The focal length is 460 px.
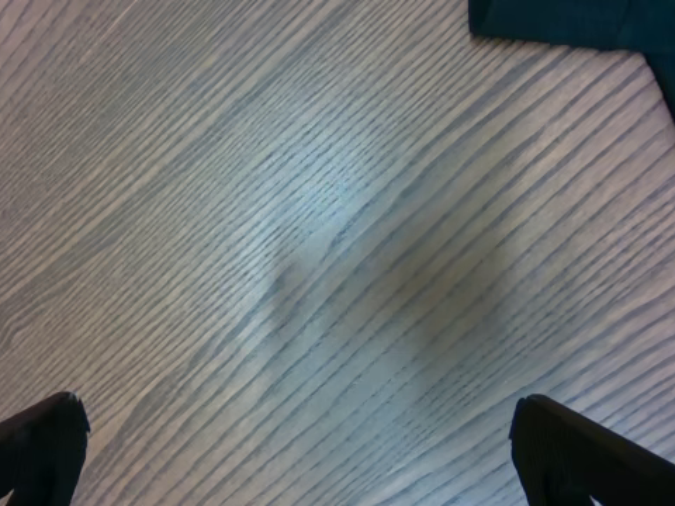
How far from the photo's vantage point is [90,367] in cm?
26.5

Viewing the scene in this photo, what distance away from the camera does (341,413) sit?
0.253m

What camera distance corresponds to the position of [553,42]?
0.233 metres

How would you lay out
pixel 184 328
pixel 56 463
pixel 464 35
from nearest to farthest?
1. pixel 56 463
2. pixel 464 35
3. pixel 184 328

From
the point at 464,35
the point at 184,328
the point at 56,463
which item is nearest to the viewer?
the point at 56,463

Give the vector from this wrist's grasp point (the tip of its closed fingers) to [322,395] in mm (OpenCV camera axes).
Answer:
(0, 45, 159)

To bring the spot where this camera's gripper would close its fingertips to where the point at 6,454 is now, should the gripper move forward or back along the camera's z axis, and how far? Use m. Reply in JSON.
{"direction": "back", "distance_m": 0.028}

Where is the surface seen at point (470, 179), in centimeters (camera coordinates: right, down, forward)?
(6.8, -3.8, 24.0)

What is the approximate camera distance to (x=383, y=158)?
9.58 inches

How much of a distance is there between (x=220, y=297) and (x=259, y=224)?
48mm

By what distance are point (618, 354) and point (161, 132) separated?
0.269m

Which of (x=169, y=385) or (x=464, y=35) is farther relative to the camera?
(x=169, y=385)

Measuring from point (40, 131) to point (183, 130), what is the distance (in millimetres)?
92

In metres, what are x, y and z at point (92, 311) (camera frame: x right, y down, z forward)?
(-0.148, 0.035, 0.262)

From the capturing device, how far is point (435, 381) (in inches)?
9.75

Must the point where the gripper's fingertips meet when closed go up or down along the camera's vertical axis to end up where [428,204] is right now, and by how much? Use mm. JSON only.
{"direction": "up", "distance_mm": 60}

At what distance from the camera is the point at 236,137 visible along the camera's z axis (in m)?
0.249

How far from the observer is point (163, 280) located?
257 millimetres

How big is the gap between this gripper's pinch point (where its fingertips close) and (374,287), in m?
0.156

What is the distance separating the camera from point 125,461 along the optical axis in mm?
266

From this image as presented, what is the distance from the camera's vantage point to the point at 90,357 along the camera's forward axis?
0.264 meters

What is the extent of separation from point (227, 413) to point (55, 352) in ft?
0.376

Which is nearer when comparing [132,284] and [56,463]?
[56,463]

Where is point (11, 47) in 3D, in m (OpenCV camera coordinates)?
(-0.197, -0.125, 0.257)

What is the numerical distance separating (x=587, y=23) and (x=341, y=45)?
0.118 meters

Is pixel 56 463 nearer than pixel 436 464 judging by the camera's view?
Yes

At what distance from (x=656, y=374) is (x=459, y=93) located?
0.561ft
